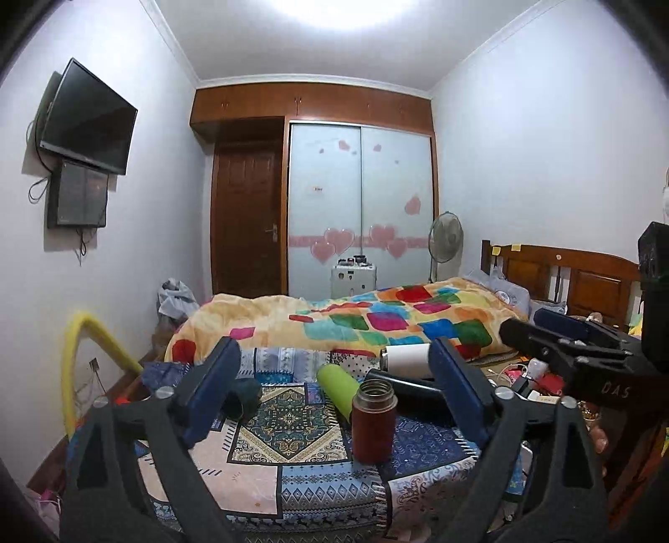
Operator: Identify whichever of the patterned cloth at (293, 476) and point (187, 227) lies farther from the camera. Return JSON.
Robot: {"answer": "point (187, 227)"}
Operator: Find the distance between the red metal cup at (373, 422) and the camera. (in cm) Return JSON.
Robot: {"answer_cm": 28}
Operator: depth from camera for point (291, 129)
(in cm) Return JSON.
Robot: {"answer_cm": 220}
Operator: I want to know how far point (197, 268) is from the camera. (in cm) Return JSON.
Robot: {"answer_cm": 258}
